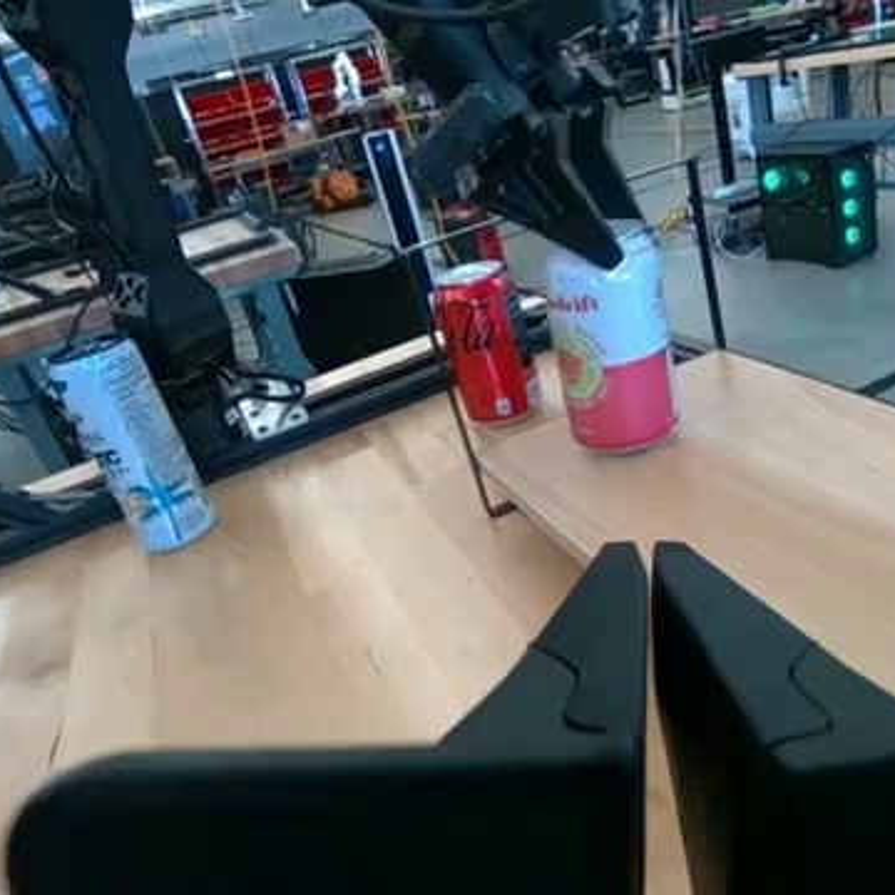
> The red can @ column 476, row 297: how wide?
Roughly 51 millimetres.
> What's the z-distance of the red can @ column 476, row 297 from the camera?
Close to 605 millimetres.
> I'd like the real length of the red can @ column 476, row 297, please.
Estimated 127 millimetres.
